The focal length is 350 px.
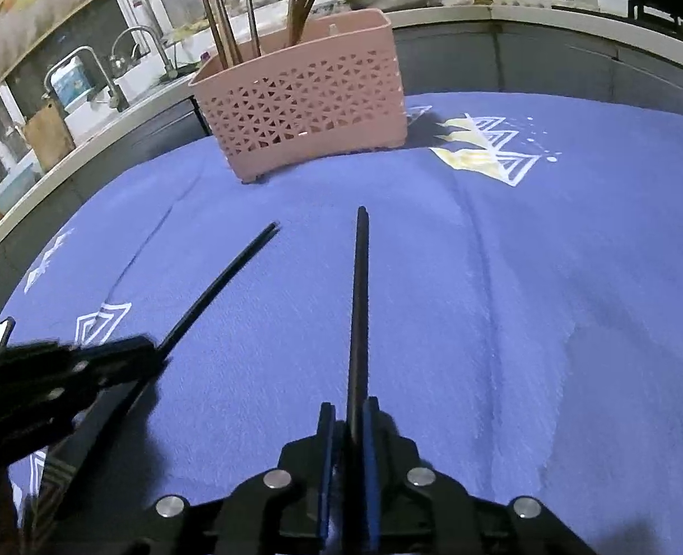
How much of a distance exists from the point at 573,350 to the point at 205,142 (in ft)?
1.783

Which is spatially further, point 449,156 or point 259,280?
point 449,156

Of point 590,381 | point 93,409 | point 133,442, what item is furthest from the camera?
point 93,409

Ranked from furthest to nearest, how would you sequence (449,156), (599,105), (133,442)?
(599,105), (449,156), (133,442)

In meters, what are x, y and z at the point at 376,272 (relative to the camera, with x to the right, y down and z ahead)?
(0.018, -0.003, 0.173)

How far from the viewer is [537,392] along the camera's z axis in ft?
0.354

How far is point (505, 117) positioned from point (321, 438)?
1.082ft

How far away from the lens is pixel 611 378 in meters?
0.100

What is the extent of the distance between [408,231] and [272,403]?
11.6 centimetres

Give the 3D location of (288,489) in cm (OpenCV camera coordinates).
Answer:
(-1.2, 4.5, 6.4)

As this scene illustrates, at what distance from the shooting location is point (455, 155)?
9.38 inches

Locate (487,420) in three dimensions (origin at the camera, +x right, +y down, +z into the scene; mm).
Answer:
(52, 50, 107)

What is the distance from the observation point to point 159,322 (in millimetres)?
195

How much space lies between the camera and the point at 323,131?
10.38 inches

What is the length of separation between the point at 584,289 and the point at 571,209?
0.064 metres

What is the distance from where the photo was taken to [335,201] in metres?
0.229

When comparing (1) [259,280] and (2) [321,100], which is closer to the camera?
(1) [259,280]

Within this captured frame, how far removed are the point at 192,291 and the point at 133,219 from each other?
0.209 metres

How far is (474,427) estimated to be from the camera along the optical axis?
10.7cm

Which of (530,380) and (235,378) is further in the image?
(235,378)

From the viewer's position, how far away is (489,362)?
0.402ft

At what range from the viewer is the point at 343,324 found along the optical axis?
15.6 cm
